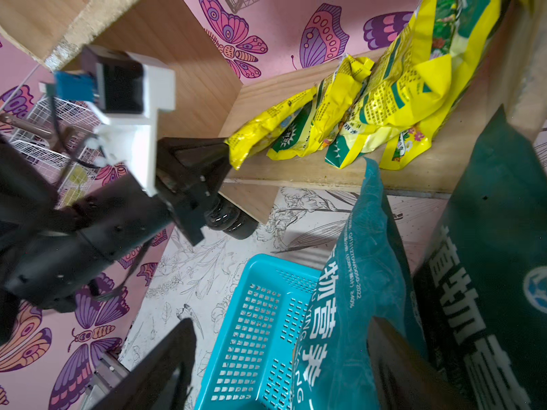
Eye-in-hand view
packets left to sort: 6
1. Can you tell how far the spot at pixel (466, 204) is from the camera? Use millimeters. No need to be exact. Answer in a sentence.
The estimated depth of the spot at pixel (466, 204) from the camera is 145 mm.
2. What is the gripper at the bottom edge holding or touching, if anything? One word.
Bag
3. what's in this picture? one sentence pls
A robot arm is reaching toward yellow and green packets on a wooden shelf, with a turquoise plastic basket and dark green bags with Chinese text nearby and butterfly-patterned paper behind.
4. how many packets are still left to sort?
There are 6 packets left to sort.
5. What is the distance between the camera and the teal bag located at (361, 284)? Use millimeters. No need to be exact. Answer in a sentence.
The range from the camera to the teal bag located at (361, 284) is 168 mm.
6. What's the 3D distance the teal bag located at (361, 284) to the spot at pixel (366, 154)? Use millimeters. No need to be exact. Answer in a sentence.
The Euclidean distance from the teal bag located at (361, 284) to the spot at pixel (366, 154) measures 129 mm.
